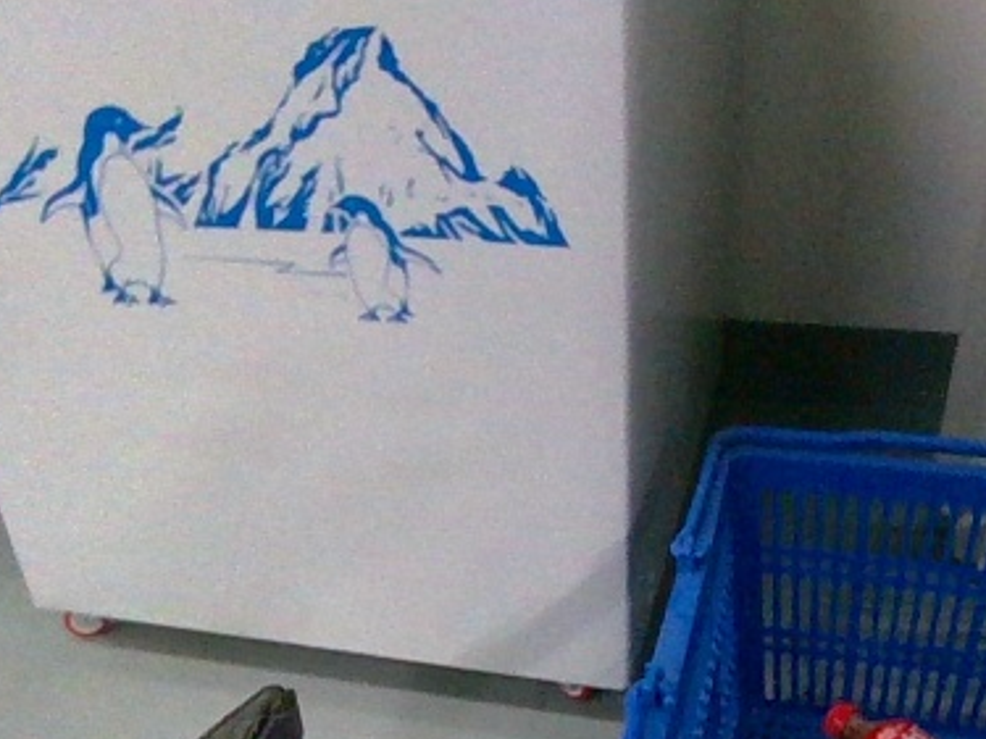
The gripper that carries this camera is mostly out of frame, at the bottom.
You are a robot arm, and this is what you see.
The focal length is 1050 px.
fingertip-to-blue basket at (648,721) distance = 42.5 centimetres
